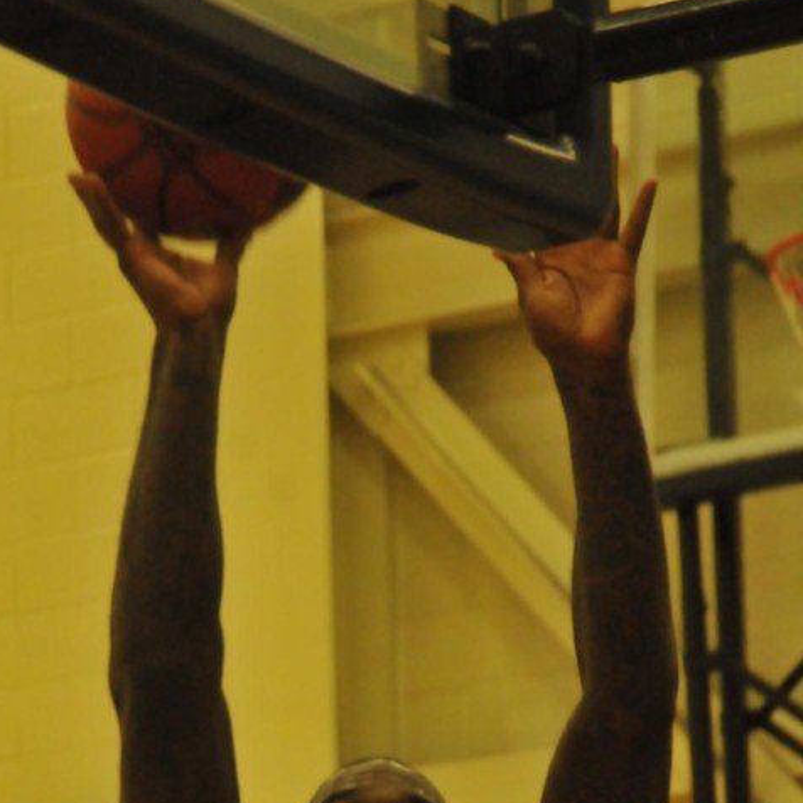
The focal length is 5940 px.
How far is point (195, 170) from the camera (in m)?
7.086
